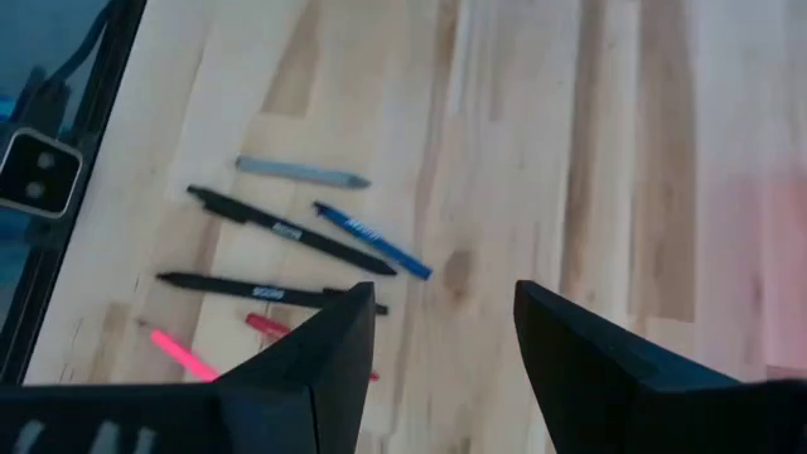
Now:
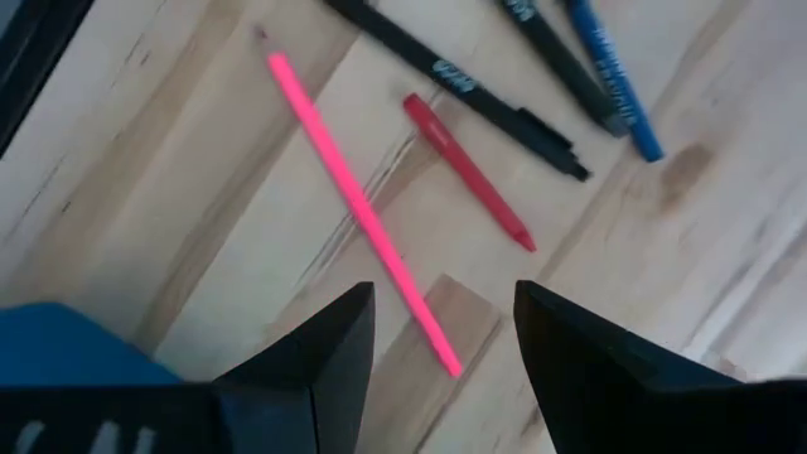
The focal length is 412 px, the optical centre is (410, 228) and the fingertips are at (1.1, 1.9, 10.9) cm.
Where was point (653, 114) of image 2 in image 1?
[415, 247]
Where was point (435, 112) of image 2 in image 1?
[270, 318]
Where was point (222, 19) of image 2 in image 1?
[115, 326]
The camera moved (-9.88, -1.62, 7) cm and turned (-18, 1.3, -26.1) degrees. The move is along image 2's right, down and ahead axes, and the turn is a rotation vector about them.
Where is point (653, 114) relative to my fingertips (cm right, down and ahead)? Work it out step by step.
In image 1: (415, 247)
Lens distortion: small
Without the rotation = (415, 247) rotated by (18, -1.3, 26.1) degrees = (427, 118)
Parallax in x = 427 − 653 = -226 px
Pixels from centre = 427 − 410 = 17 px
Depth = (focal length × move right − pixels from centre × move ahead) / parallax = (412 × (-9.88) − 17 × 7) / (-226) = (-4070.56 − 119) / (-226) = -4189.56 / (-226) = 18.5 cm
Right of the camera ≈ 11.1 cm
Down from the camera ≈ -5.2 cm
From the fingertips = (right, down, depth) − fingertips = (11.1, -5.2, 18.5) − (1.1, 1.9, 10.9) = (10.0, -7.1, 7.6) cm
Would closing now pinch that exact spot? no
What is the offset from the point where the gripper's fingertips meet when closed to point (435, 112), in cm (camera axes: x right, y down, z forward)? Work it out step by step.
In image 1: (270, 318)
Lens distortion: small
Without the rotation = (270, 318) rotated by (18, -1.3, 26.1) degrees = (263, 118)
Parallax in x = 263 − 435 = -172 px
Pixels from centre = 263 − 410 = -147 px
Depth = (focal length × move right − pixels from centre × move ahead) / parallax = (412 × (-9.88) − (-147) × 7) / (-172) = (-4070.56 − (-1029)) / (-172) = -3041.56 / (-172) = 17.7 cm
Right of the camera = (x − centre x) × depth / focal length = (435 − 410) × 17.7 / 412 = 1.1 cm
Down from the camera = (y − centre y) × depth / focal length = (112 − 228) × 17.7 / 412 = -5.0 cm
From the fingertips = (right, down, depth) − fingertips = (1.1, -5.0, 17.7) − (1.1, 1.9, 10.9) = (0.0, -6.9, 6.8) cm
Would closing now pinch that exact spot? no
